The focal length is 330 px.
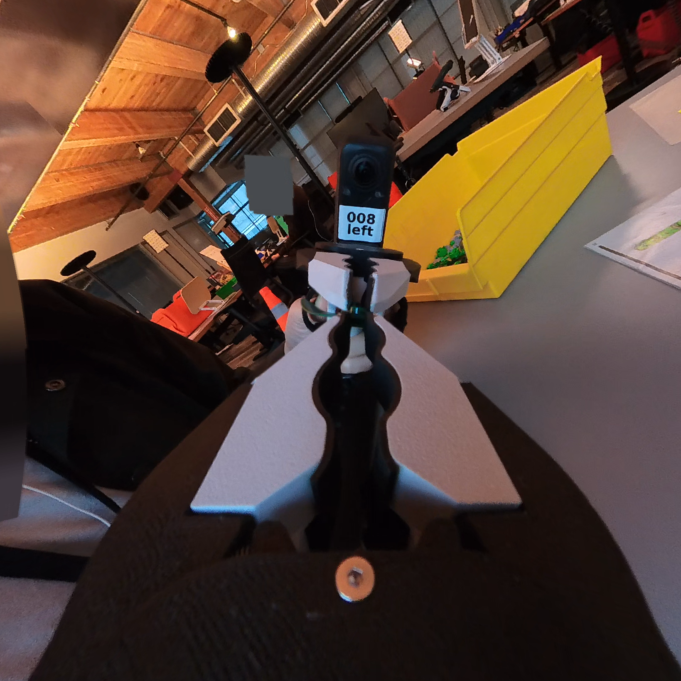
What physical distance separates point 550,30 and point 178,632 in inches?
224.00

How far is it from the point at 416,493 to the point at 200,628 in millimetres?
41

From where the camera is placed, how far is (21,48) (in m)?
2.754

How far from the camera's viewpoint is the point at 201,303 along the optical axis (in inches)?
119.07

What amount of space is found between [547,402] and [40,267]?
6.424m

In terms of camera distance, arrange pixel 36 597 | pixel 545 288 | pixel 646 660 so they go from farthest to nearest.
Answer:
1. pixel 545 288
2. pixel 36 597
3. pixel 646 660

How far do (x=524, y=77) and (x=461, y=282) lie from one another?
1.621 metres

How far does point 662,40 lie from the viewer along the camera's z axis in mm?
2327

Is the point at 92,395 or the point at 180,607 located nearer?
the point at 180,607

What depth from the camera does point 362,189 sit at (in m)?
0.271

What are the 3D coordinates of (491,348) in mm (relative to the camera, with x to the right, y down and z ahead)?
(132, 7, 281)

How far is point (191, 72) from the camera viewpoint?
15.378 ft

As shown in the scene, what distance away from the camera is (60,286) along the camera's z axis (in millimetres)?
347

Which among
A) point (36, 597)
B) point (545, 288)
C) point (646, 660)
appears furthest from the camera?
point (545, 288)

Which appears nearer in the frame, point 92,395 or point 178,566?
point 178,566

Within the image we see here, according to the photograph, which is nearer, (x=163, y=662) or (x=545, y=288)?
(x=163, y=662)

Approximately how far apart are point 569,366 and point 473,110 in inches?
62.15

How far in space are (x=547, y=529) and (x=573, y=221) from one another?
0.388 m

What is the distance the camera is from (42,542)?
0.750 feet

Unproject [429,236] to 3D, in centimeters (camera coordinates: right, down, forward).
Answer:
(13.7, -15.7, 49.8)

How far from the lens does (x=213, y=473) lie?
0.235ft

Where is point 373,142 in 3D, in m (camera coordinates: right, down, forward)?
(0.026, -0.148, 0.252)

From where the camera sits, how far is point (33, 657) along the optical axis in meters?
0.194
